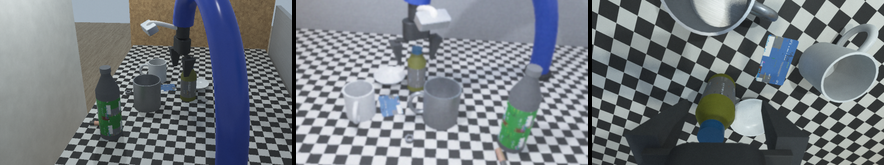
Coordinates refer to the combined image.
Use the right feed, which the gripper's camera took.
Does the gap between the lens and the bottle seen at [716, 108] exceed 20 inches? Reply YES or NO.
NO

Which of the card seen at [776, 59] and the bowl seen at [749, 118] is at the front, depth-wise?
card

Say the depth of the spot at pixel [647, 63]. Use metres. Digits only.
0.255

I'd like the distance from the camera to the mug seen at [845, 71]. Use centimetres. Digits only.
23.7

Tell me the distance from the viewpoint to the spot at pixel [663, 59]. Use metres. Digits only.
0.253

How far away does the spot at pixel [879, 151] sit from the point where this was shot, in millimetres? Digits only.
355

